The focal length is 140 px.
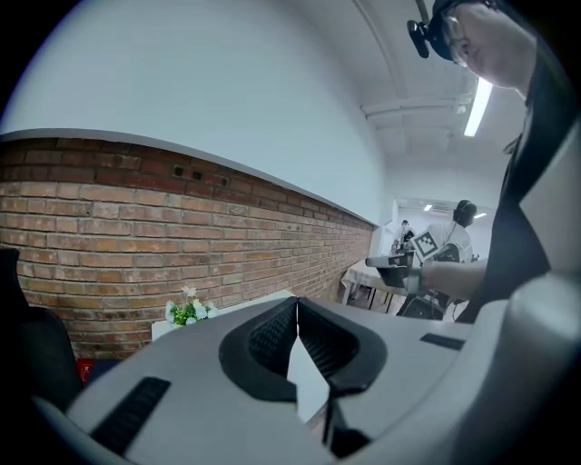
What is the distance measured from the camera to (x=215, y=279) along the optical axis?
0.589 meters

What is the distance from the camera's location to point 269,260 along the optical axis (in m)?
0.812

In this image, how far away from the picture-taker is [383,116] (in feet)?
4.315

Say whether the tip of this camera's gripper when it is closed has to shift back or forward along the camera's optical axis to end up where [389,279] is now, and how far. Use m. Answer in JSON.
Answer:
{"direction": "forward", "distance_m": 0.219}

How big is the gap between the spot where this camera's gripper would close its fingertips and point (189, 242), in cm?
57.6

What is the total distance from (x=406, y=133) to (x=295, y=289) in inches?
127.36

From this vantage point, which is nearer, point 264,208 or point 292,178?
point 292,178

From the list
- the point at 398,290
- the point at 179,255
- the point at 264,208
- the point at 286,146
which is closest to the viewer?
the point at 179,255

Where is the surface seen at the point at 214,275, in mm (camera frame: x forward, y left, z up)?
(583, 365, -206)

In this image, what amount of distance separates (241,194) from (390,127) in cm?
278.0

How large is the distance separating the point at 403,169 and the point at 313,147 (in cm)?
290.6

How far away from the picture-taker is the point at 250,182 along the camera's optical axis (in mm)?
649

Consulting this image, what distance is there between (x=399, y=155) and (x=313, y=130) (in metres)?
3.018

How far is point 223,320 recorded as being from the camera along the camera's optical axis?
2.78 inches

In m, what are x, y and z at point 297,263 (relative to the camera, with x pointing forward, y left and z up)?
(1.014, -0.039, -0.239)

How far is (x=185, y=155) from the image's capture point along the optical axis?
421 millimetres

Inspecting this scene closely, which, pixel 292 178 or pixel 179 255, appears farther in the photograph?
pixel 292 178

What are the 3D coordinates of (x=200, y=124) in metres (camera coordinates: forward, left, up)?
(0.329, 0.299, 0.349)

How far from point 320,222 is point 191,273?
0.969m

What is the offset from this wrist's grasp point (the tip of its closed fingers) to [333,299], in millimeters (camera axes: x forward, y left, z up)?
(1584, -548, -849)

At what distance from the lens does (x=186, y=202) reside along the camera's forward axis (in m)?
0.462

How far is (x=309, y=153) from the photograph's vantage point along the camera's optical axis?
719 millimetres

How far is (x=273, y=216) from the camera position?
0.793 meters

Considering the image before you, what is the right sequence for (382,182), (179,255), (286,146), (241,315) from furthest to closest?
(382,182), (286,146), (179,255), (241,315)

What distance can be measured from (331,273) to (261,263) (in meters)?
0.982

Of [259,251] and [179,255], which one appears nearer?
[179,255]

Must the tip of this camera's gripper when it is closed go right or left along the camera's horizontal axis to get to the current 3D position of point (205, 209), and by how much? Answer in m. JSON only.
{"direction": "left", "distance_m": 0.374}
